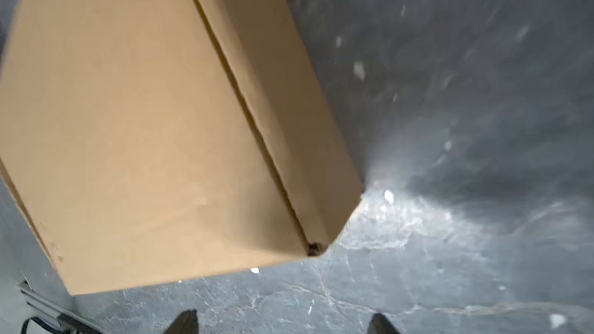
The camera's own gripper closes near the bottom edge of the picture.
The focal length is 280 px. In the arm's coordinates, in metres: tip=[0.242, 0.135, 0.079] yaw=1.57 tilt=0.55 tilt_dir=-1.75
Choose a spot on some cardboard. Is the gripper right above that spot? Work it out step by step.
Cardboard: at (167, 141)
Where the gripper would land: (344, 224)
Offset right in the image ~ -0.064 m
Offset up in the image ~ 0.046 m
Image right, in the arm's axes = (cos(yaw), sin(yaw)) = (cos(1.57), sin(1.57)) = (0.001, 1.000)
Image up, in the arm's axes = (-sin(yaw), cos(yaw)) = (-1.000, 0.001)
Move = offset right * image right + offset up * image up = -0.064 * (0.001, 1.000) + 0.046 * (-1.000, 0.001) = (-0.046, -0.064) m
Target = tip + move = (0.242, 0.135) + (-0.046, -0.064) = (0.196, 0.071) m
Distance to move = sqrt((-0.046)**2 + (-0.064)**2) = 0.079 m
Lined up (within 0.02 m)? 0.079 >= 0.02, so no
